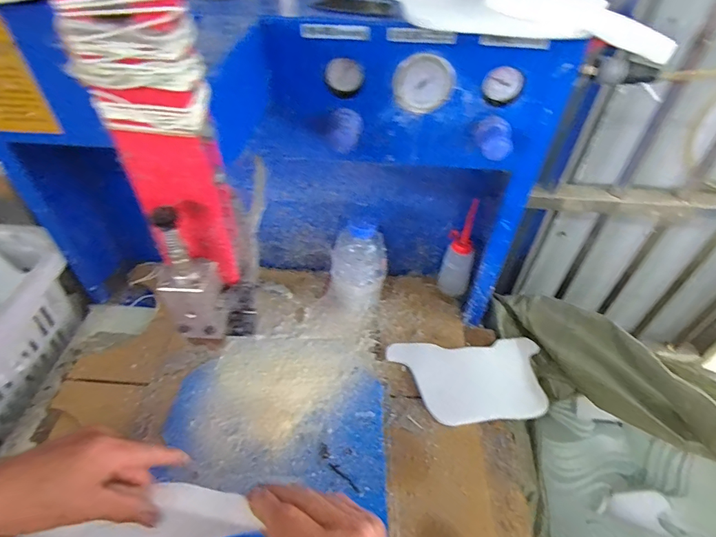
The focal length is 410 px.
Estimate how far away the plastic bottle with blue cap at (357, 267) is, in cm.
66.2
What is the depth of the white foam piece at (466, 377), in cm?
63.4
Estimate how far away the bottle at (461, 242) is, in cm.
68.1
